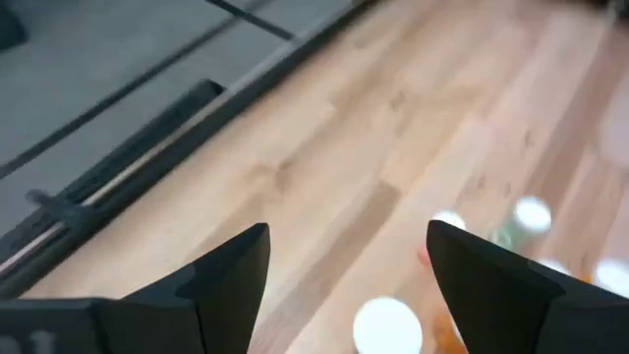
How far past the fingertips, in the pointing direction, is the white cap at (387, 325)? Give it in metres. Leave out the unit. 0.069
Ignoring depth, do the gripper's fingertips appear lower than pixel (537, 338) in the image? no
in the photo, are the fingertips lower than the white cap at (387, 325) no
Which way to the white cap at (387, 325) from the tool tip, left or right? right
